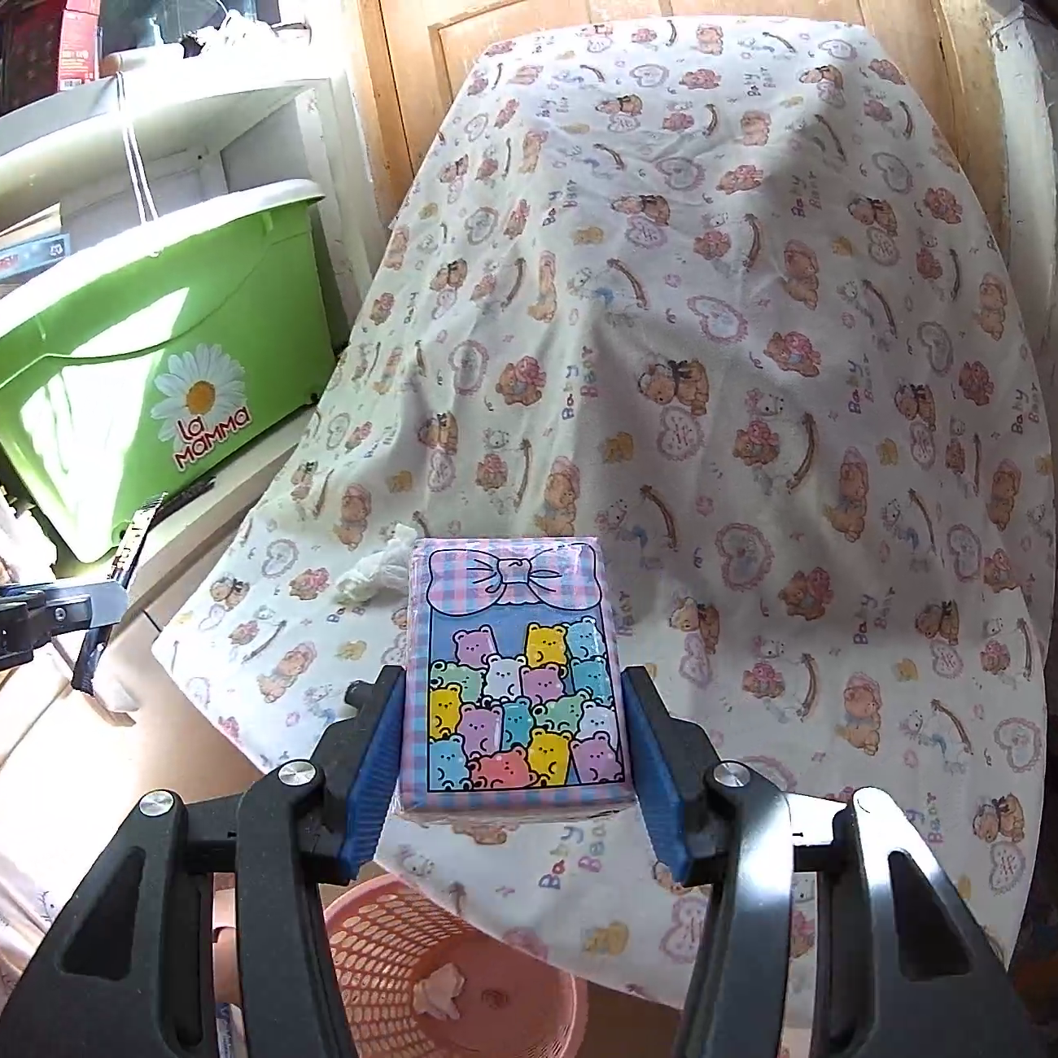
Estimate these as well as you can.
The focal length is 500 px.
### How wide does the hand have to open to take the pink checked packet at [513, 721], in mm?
49

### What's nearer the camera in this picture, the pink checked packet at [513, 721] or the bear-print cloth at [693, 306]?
pink checked packet

